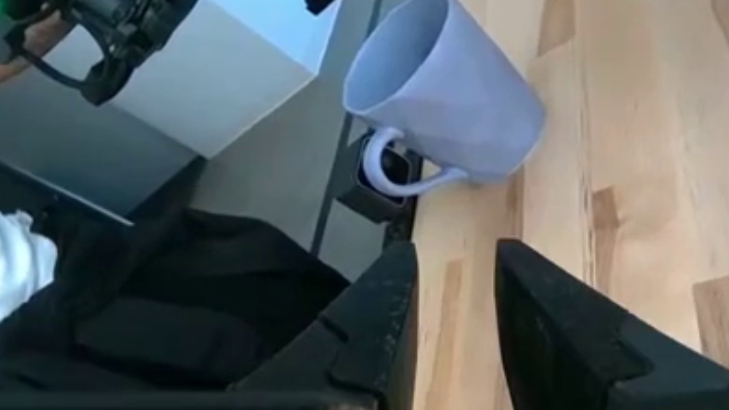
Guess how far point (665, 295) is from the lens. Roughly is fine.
25 centimetres
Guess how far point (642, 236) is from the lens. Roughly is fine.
27 centimetres
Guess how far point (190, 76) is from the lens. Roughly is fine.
348 centimetres
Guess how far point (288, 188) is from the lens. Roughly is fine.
297 centimetres
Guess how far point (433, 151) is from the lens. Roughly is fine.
35 centimetres
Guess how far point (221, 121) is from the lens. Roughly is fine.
371 centimetres
